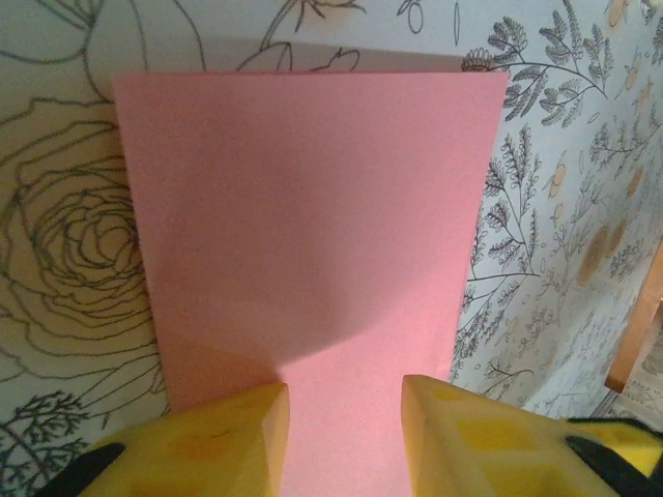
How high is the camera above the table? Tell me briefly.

It's 6.0 centimetres up.

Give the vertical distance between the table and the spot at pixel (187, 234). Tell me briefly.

Its height is 0.0 centimetres.

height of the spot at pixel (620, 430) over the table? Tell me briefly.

Its height is 4.8 centimetres.

